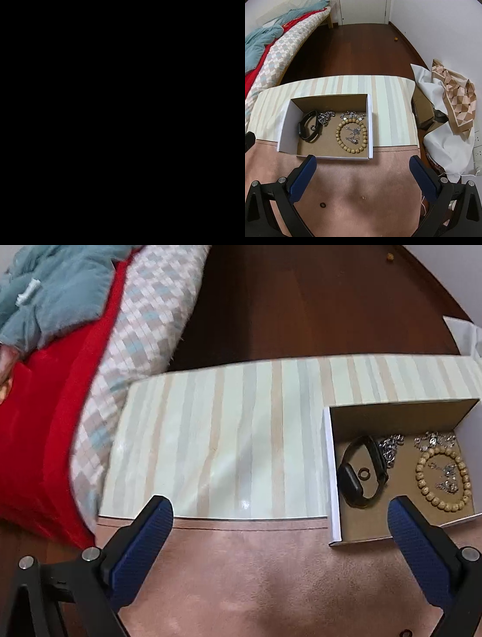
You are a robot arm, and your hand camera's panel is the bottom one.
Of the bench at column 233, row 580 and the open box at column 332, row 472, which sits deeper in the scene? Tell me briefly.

I'd go with the bench.

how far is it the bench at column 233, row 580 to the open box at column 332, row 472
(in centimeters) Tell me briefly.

It's about 15.1 cm.

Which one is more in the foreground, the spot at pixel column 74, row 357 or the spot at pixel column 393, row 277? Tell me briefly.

I'd say the spot at pixel column 74, row 357.

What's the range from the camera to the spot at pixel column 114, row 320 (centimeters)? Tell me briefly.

I'd say 45.3 cm.

